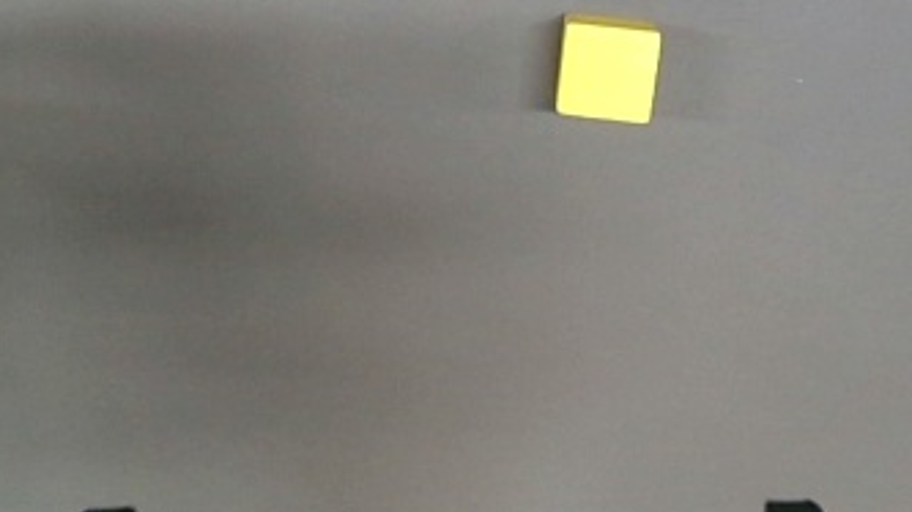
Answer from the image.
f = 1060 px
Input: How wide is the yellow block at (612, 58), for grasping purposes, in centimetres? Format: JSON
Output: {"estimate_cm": 4.8}
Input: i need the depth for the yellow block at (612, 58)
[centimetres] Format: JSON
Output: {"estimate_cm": 55.0}
